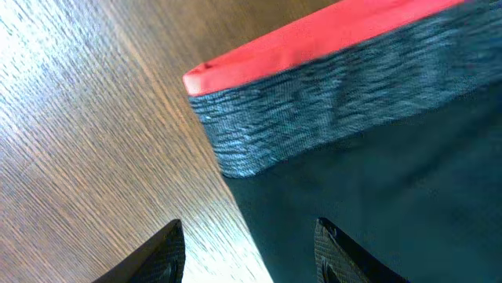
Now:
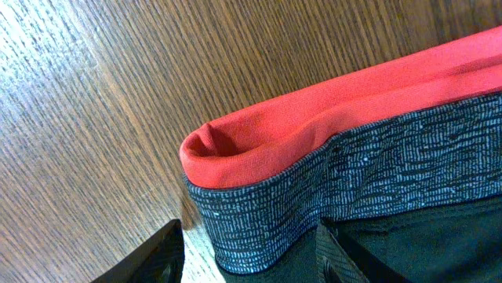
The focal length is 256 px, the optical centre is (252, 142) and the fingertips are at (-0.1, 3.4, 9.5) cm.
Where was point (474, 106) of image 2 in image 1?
[412, 28]
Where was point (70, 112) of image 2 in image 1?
[98, 68]
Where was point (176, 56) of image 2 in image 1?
[175, 15]
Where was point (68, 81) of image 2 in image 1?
[95, 43]
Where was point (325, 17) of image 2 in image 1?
out of view
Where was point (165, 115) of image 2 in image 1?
[171, 64]
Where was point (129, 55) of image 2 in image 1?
[138, 18]
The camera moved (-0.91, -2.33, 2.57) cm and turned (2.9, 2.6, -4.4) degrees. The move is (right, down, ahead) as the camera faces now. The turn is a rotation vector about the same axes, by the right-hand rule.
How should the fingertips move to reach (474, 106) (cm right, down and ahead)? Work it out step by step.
Same point in image 1: (412, 28)
Lens distortion: small
Without the rotation = (412, 28) rotated by (-2.9, -2.6, 4.4) degrees = (401, 57)
Disparity in x = 401 - 474 = -73 px
Pixels from centre = 401 - 252 = 149 px
Depth = (focal length · move right - pixels from centre · move ahead) / disparity = (256 · (-0.91) - 149 · 2.57) / (-73) = (-232.96 - 382.93) / (-73) = -615.89 / (-73) = 8.4 cm
Right of the camera ≈ 7.5 cm
Down from the camera ≈ -1.2 cm
From the fingertips = (right, down, depth) - fingertips = (7.5, -1.2, 8.4) - (-0.1, 3.4, 9.5) = (7.6, -4.6, -1.1) cm
If I closed now, would that point be between the fingertips? no
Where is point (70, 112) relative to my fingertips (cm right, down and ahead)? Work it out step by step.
Same point in image 1: (98, 68)
Lens distortion: small
Without the rotation = (98, 68) rotated by (-2.9, -2.6, 4.4) degrees = (90, 68)
Disparity in y = 68 - 112 = -44 px
Pixels from centre = 68 - 142 = -74 px
Depth = (focal length · move down - pixels from centre · move ahead) / disparity = (256 · (-2.33) - (-74) · 2.57) / (-44) = (-596.48 - (-190.18)) / (-44) = -406.3 / (-44) = 9.2 cm
Right of the camera = (x - centre x) · depth / focal length = (70 - 252) · 9.2 / 256 = -6.5 cm
Down from the camera = (y - centre y) · depth / focal length = (112 - 142) · 9.2 / 256 = -1.1 cm
From the fingertips = (right, down, depth) - fingertips = (-6.5, -1.1, 9.2) - (-0.1, 3.4, 9.5) = (-6.4, -4.5, -0.3) cm
If I closed now, would that point be between the fingertips? no
